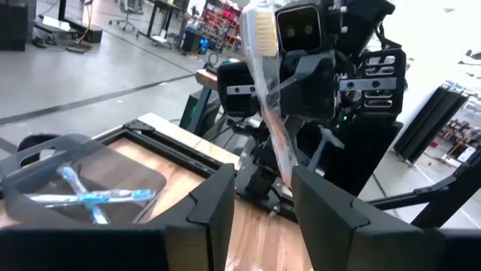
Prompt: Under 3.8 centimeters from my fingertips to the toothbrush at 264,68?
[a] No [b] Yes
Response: a

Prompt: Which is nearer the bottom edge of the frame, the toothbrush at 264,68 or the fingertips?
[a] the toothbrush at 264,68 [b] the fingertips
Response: b

